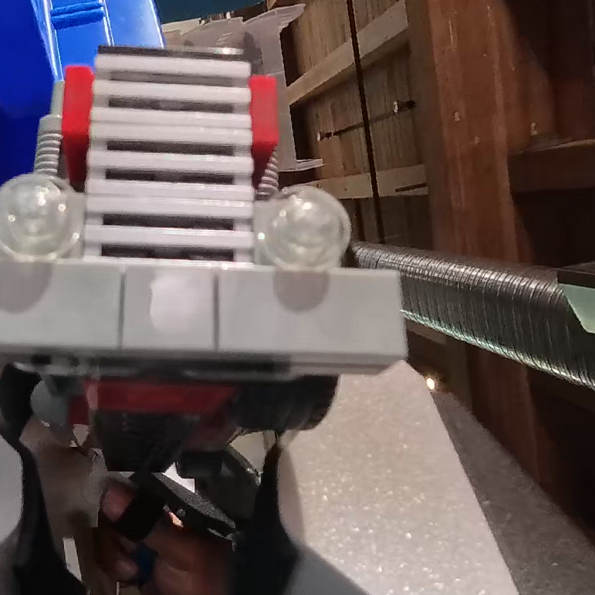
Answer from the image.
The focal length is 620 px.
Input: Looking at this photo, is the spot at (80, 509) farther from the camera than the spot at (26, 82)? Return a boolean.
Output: true
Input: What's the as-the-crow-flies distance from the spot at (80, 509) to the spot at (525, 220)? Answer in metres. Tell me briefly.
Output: Roughly 4.171 m.
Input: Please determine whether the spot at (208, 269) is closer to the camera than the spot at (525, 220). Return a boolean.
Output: true
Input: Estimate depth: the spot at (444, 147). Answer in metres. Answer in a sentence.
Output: It's 4.050 m away.
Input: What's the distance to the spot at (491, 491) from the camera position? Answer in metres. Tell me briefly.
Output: About 0.084 m from the camera.
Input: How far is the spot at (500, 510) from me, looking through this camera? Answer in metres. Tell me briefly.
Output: Somewhere near 0.082 m.
